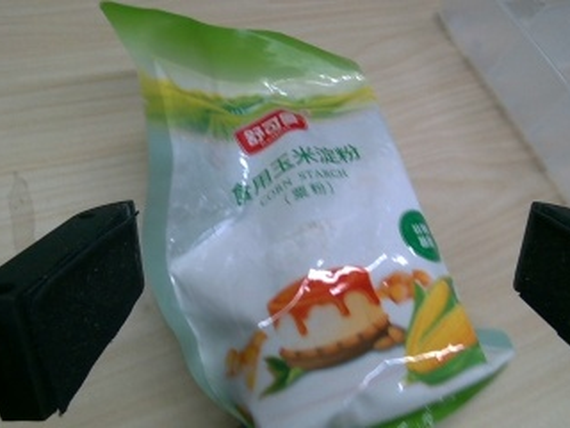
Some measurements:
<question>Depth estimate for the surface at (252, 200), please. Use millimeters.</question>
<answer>175 mm</answer>
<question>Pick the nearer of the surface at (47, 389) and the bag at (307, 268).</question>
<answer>the surface at (47, 389)</answer>
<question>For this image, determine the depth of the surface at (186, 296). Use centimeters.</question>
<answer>15.4 cm</answer>
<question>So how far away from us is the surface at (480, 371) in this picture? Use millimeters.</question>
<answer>141 mm</answer>
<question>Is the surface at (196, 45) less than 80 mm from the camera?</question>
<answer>no</answer>
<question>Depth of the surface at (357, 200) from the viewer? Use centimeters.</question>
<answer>17.0 cm</answer>
